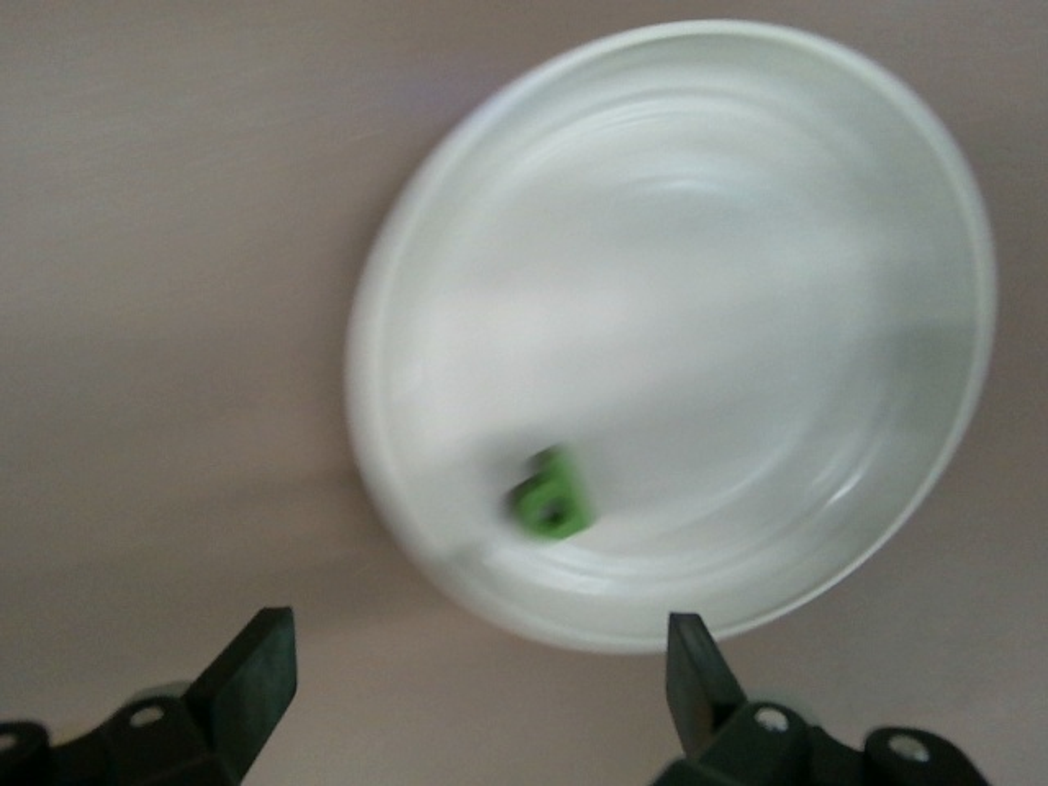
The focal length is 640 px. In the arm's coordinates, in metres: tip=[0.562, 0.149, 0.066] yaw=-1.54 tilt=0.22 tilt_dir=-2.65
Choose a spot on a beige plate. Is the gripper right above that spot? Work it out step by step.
Beige plate: pixel (819, 244)
Where the gripper would land: (478, 515)
Offset right in the image ≈ 0.116 m
Offset up in the image ≈ 0.089 m
Image right, in the arm's axes = (cos(yaw), sin(yaw)) = (cos(-1.54), sin(-1.54)) = (0.031, -1.000)
Image up, in the arm's axes = (-sin(yaw), cos(yaw)) = (1.000, 0.031)
Move = offset right × image right + offset up × image up = 0.116 × (0.031, -1.000) + 0.089 × (1.000, 0.031) = (0.093, -0.113) m
New position = tip + move = (0.562, 0.149) + (0.093, -0.113) = (0.655, 0.036) m
Distance to move = √(0.093² + (-0.113)²) = 0.146 m
Lined up (within 0.02 m)? 0.146 ≥ 0.02, so no
